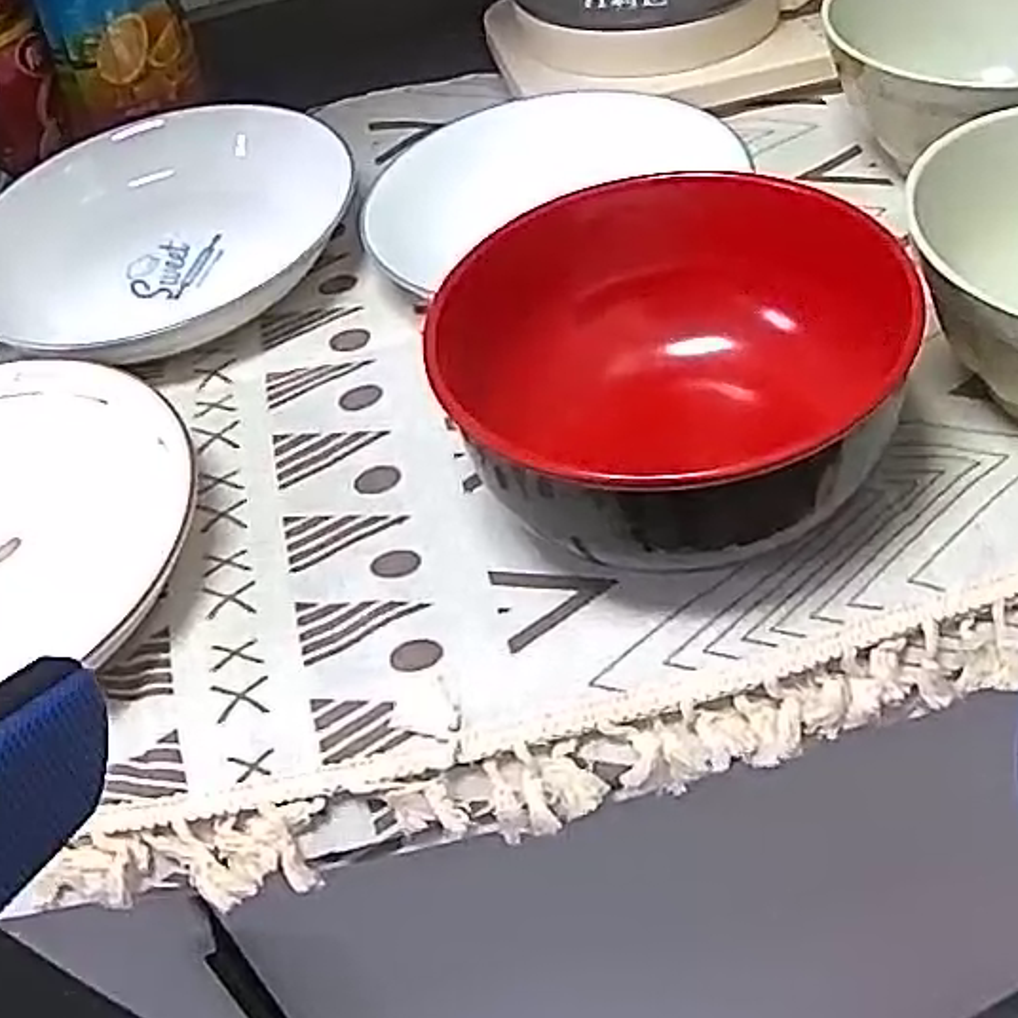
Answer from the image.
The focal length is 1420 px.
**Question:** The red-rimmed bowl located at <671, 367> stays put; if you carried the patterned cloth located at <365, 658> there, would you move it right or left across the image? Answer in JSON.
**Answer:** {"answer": "right"}

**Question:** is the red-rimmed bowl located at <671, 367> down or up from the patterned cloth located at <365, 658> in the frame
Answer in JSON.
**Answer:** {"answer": "up"}

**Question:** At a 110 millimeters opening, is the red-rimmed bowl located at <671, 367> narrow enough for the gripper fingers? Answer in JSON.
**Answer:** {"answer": false}

